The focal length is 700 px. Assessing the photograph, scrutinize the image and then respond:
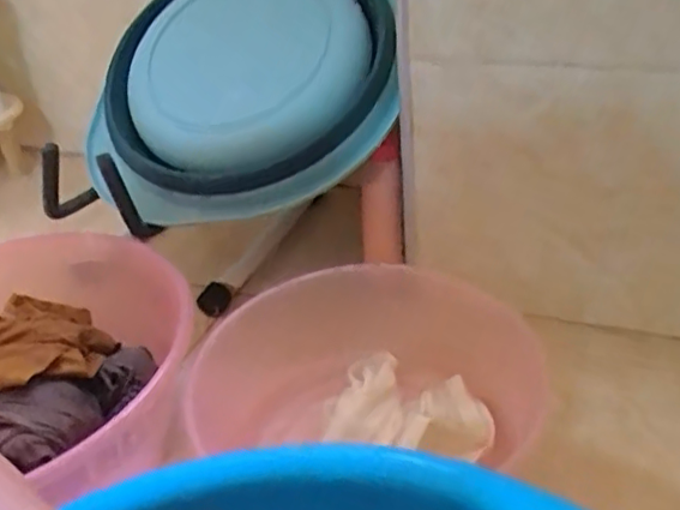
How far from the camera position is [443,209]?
73.4 cm

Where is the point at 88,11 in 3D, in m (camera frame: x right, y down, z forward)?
(-0.373, -0.361, 1.034)

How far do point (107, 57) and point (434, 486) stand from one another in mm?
893

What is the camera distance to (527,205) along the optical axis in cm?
70.5

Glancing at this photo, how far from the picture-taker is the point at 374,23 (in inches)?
29.32

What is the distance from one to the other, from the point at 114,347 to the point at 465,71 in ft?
1.455

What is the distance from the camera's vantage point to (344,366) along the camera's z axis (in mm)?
680

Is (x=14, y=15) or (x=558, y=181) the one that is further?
(x=14, y=15)

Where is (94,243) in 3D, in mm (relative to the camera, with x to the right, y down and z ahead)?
(-251, -12, 720)

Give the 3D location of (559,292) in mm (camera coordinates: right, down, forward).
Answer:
(230, 39, 732)

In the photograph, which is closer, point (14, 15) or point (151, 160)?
point (151, 160)

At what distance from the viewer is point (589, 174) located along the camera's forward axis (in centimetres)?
64.6

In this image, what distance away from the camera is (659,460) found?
600mm

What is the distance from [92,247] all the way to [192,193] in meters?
0.115

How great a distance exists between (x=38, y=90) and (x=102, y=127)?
0.441 metres

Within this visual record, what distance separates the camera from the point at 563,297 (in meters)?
0.732

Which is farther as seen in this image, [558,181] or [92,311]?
[92,311]

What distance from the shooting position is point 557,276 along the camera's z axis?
0.726m

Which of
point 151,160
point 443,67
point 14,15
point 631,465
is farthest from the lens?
point 14,15

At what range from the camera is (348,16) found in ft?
2.517

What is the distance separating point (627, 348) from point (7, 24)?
3.291ft

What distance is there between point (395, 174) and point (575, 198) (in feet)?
0.607

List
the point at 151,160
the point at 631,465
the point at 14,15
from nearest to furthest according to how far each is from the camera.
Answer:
the point at 631,465
the point at 151,160
the point at 14,15
